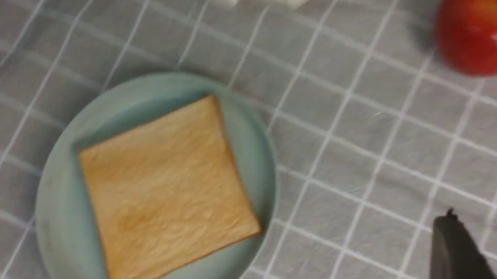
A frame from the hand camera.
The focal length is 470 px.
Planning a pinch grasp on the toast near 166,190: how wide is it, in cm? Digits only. 10.9
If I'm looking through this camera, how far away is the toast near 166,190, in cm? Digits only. 34.7
